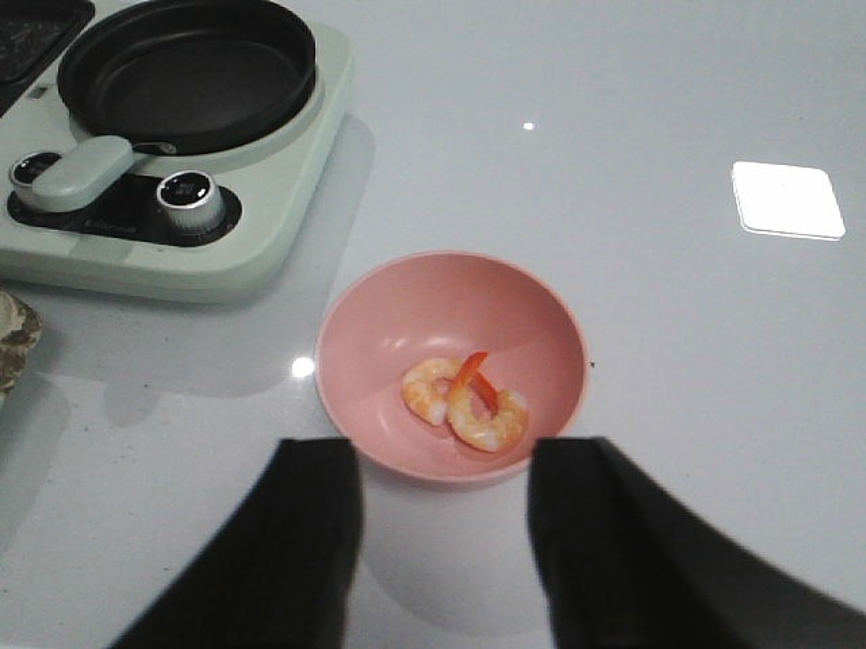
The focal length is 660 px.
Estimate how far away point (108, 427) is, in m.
0.361
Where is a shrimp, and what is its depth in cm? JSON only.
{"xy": [497, 433], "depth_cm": 34.4}
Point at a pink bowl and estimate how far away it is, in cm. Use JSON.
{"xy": [425, 304], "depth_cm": 37.2}
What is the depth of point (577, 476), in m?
0.100
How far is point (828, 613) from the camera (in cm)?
6.9
